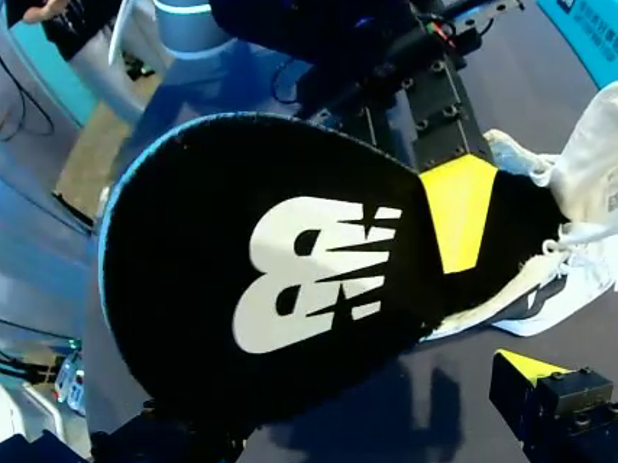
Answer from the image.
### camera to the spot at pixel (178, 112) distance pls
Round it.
0.33 m

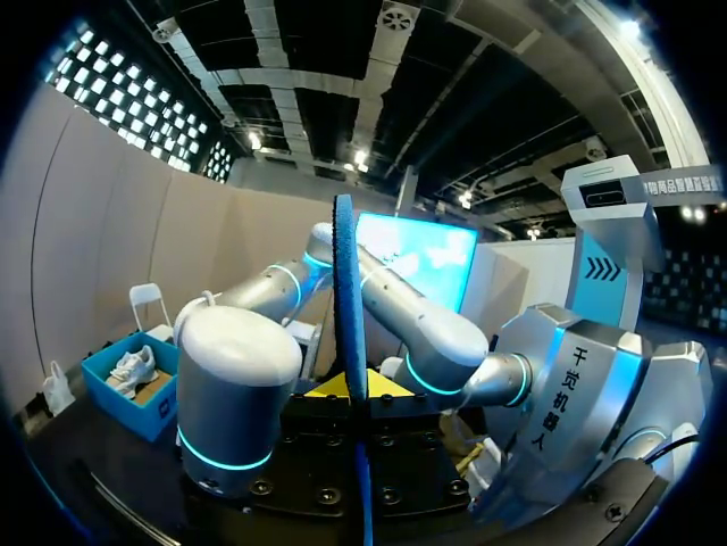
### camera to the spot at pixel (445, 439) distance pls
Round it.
1.82 m

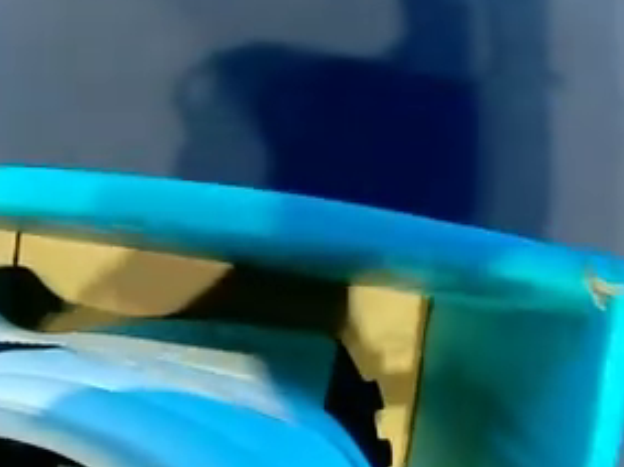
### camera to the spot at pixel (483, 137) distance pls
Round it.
0.22 m

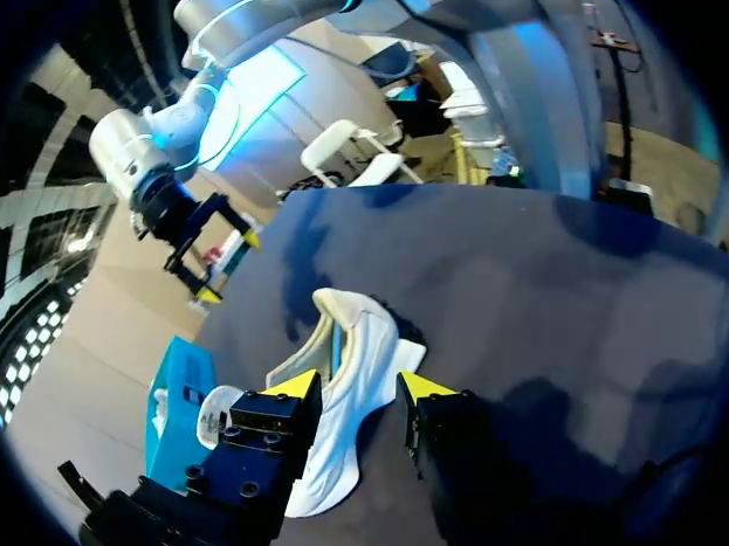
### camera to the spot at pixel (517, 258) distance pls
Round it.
0.24 m

